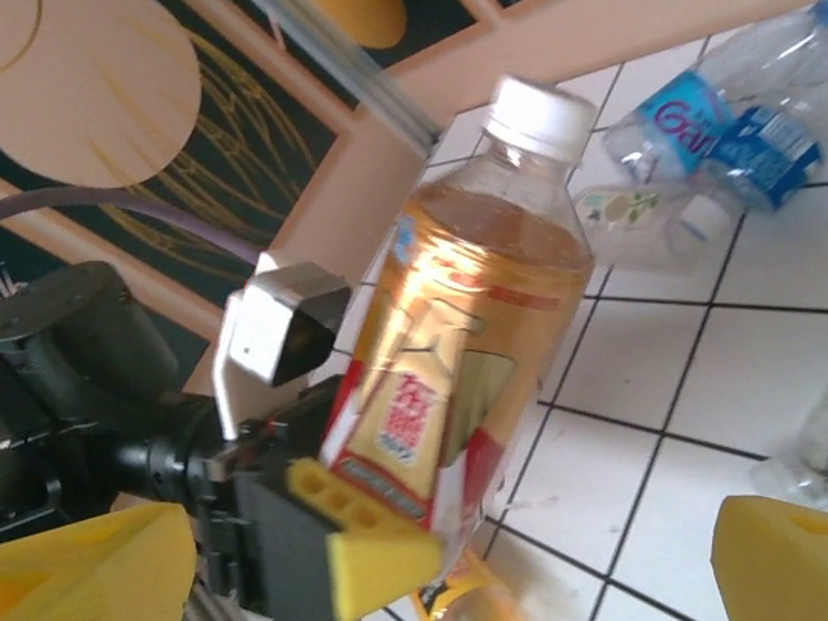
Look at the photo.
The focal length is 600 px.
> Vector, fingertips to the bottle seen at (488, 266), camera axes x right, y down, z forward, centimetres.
(1.2, -4.7, 8.0)
